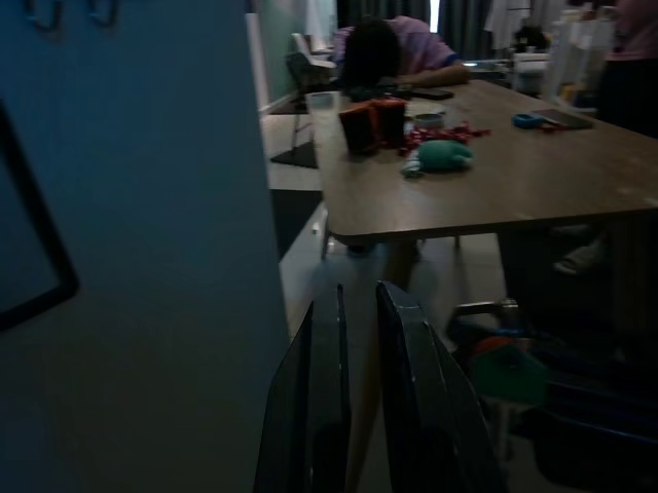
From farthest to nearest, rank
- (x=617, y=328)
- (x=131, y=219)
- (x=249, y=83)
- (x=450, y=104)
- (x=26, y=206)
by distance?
1. (x=450, y=104)
2. (x=617, y=328)
3. (x=249, y=83)
4. (x=131, y=219)
5. (x=26, y=206)

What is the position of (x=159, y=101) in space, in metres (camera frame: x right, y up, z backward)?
(-0.123, 0.104, -0.299)

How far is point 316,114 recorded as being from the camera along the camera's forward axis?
48.47 inches

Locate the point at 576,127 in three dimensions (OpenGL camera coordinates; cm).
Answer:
(53.5, 26.0, -91.8)

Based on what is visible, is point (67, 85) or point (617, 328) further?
point (617, 328)

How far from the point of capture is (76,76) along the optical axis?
230mm

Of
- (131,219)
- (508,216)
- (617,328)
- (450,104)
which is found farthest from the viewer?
(450,104)

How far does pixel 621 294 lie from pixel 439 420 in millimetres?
900

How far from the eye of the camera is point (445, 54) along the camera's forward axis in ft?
4.915

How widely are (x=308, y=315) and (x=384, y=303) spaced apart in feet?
0.066

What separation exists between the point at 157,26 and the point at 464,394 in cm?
31.3

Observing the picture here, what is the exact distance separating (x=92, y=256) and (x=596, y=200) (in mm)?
625

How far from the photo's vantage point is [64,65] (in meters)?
0.221

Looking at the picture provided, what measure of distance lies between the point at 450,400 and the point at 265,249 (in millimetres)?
443

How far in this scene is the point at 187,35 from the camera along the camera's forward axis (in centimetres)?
32.1

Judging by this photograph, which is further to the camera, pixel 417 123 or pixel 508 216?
pixel 417 123

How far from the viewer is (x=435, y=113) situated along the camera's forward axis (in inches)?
43.55

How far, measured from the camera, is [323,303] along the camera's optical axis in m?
0.094

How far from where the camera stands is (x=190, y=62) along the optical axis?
1.075 feet

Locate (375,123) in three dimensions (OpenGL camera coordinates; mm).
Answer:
(89, 252, -865)

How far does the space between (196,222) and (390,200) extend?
0.348m

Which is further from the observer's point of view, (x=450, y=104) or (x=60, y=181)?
(x=450, y=104)

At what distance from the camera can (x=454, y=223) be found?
1.833ft
